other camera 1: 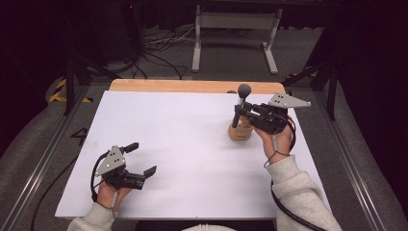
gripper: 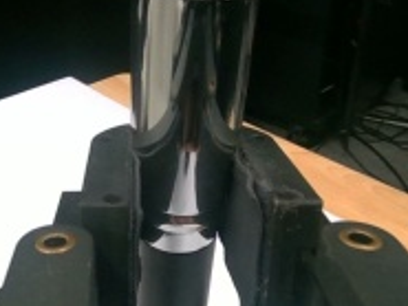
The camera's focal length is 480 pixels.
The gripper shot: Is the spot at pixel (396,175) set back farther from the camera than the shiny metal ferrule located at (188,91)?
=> Yep.
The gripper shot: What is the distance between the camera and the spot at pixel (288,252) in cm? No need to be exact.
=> 8
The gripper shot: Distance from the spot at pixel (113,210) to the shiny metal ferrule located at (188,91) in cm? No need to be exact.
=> 2
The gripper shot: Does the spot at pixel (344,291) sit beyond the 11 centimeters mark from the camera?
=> Nope.
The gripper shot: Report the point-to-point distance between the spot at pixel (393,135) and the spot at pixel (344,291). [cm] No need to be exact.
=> 188
